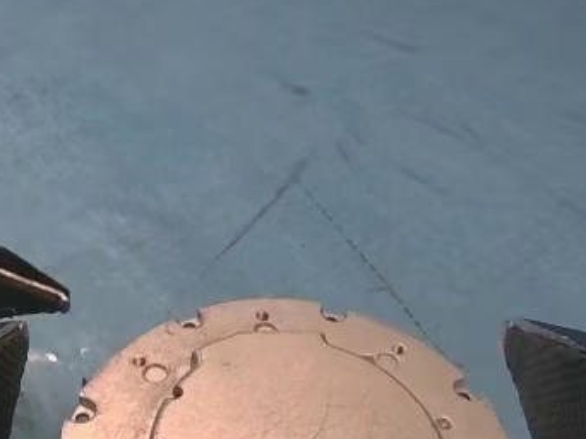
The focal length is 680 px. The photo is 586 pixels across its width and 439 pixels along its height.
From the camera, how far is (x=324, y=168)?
0.270 metres

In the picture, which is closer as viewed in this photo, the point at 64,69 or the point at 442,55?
the point at 64,69

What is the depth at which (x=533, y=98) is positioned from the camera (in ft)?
1.045

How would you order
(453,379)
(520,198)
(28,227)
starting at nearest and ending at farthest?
(453,379) → (28,227) → (520,198)

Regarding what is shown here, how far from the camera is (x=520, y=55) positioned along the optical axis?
1.126ft

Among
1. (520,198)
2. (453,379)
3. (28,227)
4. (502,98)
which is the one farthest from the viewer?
(502,98)

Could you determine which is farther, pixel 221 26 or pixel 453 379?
pixel 221 26

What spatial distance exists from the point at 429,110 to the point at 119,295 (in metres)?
0.161

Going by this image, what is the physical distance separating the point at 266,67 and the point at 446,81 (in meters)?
0.081

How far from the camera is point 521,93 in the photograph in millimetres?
321

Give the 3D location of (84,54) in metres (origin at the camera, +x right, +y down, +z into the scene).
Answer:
(-0.095, -0.076, 0.307)

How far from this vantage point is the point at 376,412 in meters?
0.134

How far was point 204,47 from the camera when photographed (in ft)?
1.052

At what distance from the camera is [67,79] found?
11.46 inches

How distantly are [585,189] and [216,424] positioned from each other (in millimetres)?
201

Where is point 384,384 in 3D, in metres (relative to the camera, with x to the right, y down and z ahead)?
(0.018, 0.034, 0.140)

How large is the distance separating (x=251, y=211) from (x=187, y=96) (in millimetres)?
73

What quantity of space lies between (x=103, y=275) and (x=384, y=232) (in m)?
0.100

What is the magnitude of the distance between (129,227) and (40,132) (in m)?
0.064

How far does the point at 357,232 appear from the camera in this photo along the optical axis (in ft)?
0.814

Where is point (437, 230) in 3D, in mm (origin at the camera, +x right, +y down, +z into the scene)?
(51, 4, 253)

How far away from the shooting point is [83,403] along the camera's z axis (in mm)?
139

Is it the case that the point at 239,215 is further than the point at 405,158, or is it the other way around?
the point at 405,158
